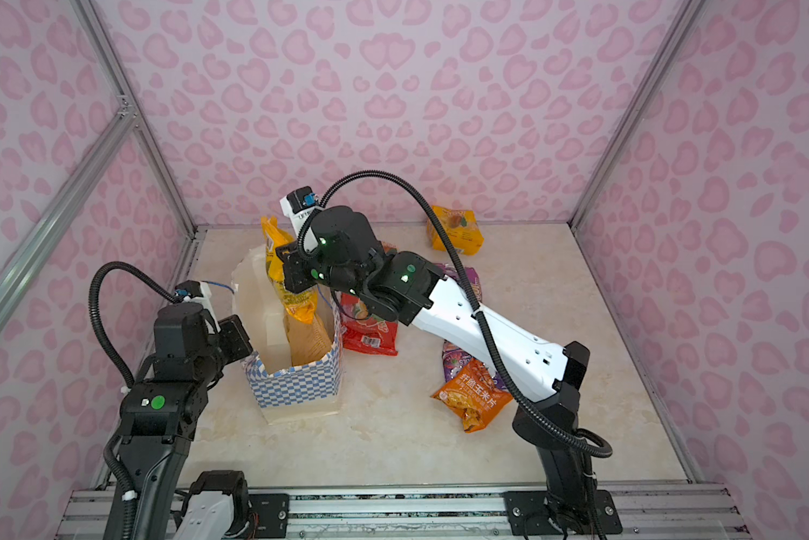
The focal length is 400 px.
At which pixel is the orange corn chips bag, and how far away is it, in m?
(473, 393), 0.851 m
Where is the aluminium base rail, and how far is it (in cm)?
(482, 524), 74.5 cm
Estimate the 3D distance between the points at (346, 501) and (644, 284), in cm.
86.2
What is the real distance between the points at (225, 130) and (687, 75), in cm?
104.2
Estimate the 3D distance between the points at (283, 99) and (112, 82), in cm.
36.5
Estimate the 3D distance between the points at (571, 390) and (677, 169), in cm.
72.0
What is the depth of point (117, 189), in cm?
93.2
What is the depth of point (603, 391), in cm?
90.9
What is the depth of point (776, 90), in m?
0.675
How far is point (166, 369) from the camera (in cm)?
51.4
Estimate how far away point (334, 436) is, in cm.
84.8
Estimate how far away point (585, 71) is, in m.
0.919
